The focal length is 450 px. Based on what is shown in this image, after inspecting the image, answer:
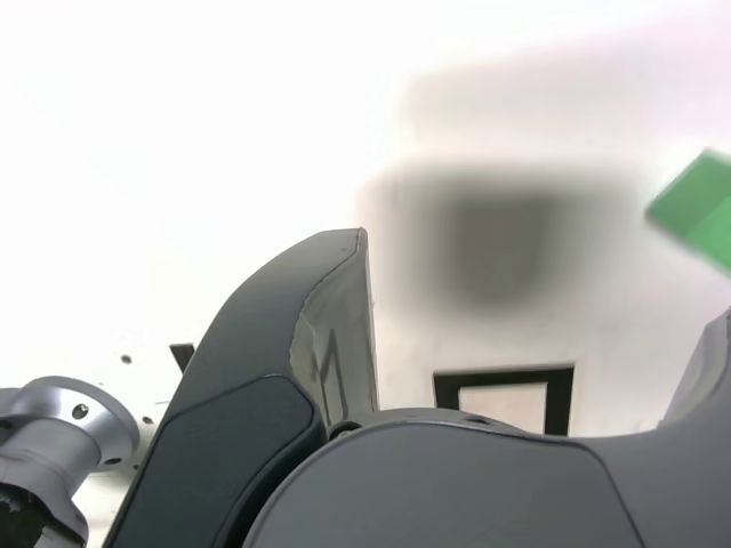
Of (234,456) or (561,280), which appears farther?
(561,280)

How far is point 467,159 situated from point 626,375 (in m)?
0.191

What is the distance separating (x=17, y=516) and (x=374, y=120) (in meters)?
0.338

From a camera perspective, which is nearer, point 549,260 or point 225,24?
point 225,24

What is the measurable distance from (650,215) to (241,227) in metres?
0.236

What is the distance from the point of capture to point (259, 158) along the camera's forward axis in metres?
0.252

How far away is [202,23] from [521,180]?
0.603 feet

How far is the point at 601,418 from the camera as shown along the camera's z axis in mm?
325

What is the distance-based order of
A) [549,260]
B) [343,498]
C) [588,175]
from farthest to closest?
1. [549,260]
2. [588,175]
3. [343,498]

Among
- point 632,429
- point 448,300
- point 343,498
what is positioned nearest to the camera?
point 343,498

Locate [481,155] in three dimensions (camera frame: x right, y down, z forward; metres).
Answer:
(0.064, -0.064, 0.239)

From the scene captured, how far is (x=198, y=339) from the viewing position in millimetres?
324

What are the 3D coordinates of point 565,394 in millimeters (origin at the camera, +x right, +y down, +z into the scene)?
(146, 86, 317)

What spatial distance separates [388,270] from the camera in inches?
11.01

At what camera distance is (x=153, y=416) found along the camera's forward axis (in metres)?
0.371

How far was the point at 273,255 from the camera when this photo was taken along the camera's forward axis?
28.2cm

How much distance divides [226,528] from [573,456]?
0.146ft

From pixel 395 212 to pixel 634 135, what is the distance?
13.0 centimetres

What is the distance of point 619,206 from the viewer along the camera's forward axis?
9.66 inches

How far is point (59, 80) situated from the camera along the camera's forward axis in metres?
0.240

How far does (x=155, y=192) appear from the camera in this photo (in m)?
0.268

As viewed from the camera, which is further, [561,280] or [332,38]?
[561,280]

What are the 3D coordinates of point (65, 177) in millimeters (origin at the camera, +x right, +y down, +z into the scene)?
(-180, -59, 269)
